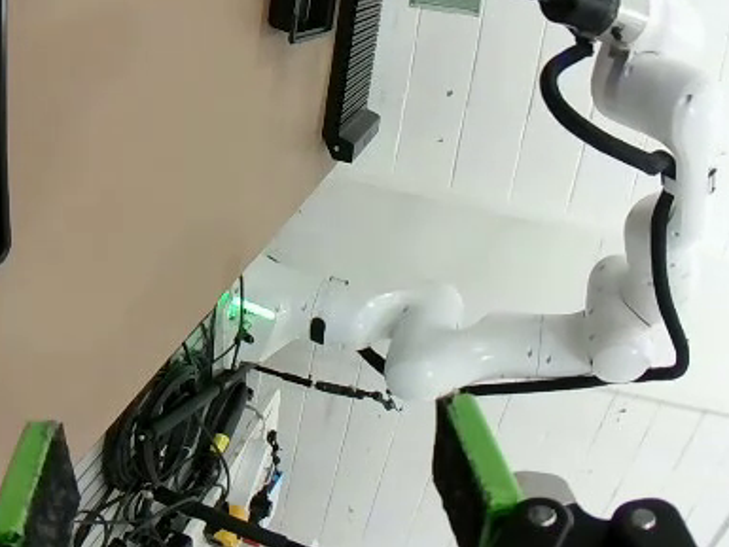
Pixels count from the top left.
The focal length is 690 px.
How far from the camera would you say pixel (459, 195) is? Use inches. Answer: 83.7 inches, roughly.
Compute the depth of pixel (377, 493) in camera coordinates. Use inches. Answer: Looks like 107.2 inches.
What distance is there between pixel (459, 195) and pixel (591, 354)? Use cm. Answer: roughly 125.2 centimeters
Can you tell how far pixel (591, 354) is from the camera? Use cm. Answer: 92.5 centimeters.
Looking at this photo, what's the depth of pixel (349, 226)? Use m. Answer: Looks like 2.234 meters.
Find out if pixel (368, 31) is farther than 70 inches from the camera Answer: No
